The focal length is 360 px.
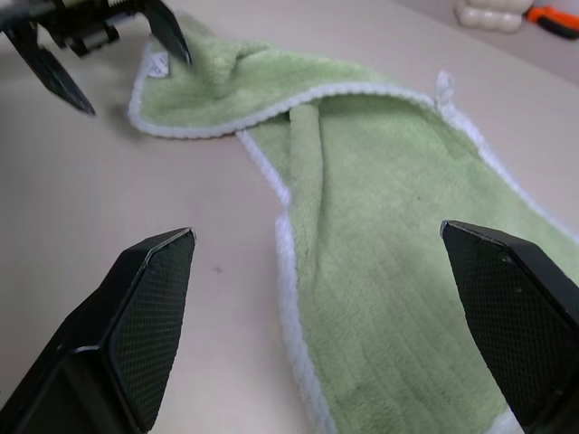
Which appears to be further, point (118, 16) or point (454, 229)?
point (118, 16)

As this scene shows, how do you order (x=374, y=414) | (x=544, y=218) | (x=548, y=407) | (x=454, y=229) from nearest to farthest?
1. (x=548, y=407)
2. (x=454, y=229)
3. (x=374, y=414)
4. (x=544, y=218)

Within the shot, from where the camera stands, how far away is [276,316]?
0.634 ft

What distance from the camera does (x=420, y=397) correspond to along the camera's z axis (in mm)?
168

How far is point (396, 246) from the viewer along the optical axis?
22.5cm

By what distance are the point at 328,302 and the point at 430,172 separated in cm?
14.2

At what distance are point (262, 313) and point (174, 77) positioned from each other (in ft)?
0.721

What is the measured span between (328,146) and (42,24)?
8.86 inches

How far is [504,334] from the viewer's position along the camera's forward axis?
7.4 cm

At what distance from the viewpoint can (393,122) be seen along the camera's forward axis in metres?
0.317

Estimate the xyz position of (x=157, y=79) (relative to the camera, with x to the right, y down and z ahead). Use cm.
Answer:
(-10.7, -11.7, 30.0)

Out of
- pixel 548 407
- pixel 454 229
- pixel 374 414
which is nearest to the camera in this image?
pixel 548 407

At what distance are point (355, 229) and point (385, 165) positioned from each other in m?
0.073

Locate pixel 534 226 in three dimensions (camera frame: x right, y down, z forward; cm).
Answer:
(17.3, 0.6, 24.6)

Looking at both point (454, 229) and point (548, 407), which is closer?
point (548, 407)

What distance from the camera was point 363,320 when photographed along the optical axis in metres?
0.193

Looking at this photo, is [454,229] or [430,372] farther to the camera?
[430,372]

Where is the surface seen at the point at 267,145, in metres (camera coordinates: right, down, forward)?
(-0.014, -0.058, 0.288)

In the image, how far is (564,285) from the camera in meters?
0.064

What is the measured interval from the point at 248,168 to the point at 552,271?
0.226 meters

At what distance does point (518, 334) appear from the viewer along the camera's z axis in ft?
0.227

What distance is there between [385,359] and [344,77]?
22.7 centimetres

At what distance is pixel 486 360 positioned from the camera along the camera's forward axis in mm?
80
